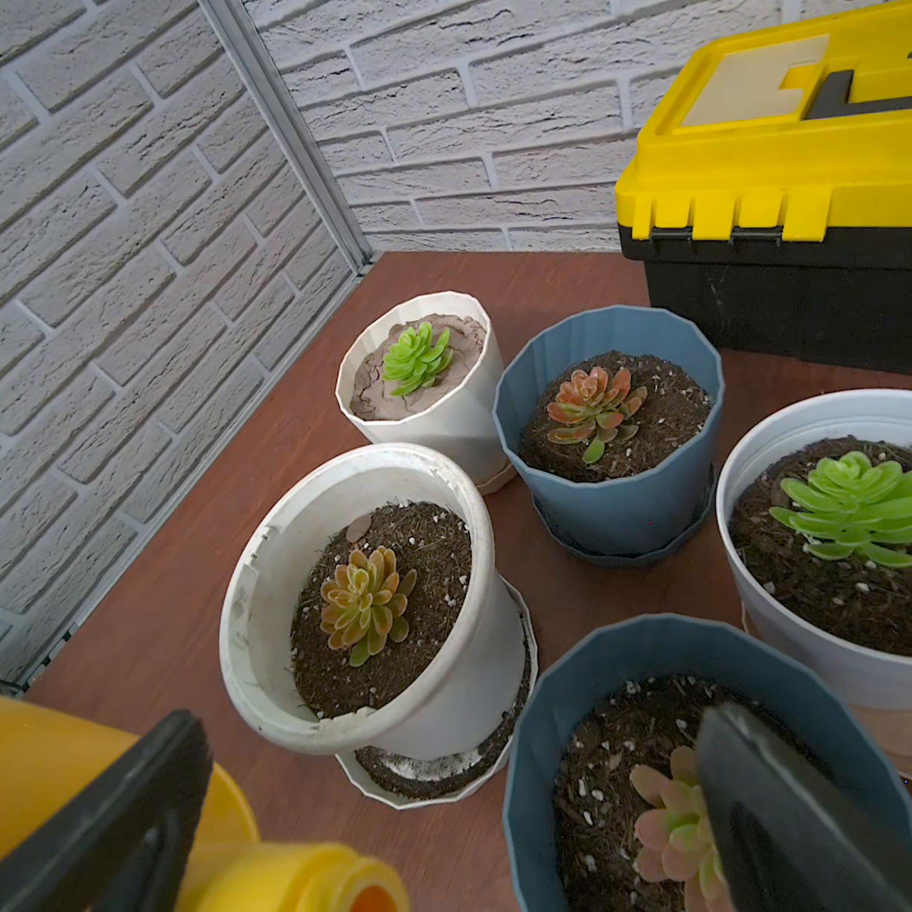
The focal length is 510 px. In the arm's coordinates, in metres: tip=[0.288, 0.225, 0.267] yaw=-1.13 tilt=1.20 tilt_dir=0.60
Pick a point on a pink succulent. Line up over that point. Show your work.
Pink succulent: at (669, 822)
Spot straight below the gripper: (617, 843)
Offset right in the image: about 0.024 m
Offset up in the image: about 0.005 m
Image right, in the arm's axes = (cos(yaw), sin(yaw)) = (cos(-1.13), sin(-1.13)) = (0.427, -0.904)
Image up, in the arm's axes = (-sin(yaw), cos(yaw)) = (0.904, 0.427)
Move = offset right * image right + offset up * image up = 0.024 * (0.427, -0.904) + 0.005 * (0.904, 0.427) = (0.015, -0.020) m
Goal = tip + move = (0.288, 0.225) + (0.015, -0.020) = (0.303, 0.205) m
Distance to move = sqrt(0.015^2 + (-0.020)^2) = 0.025 m
Already lined up (within 0.02 m)? 0.025 >= 0.02, so no
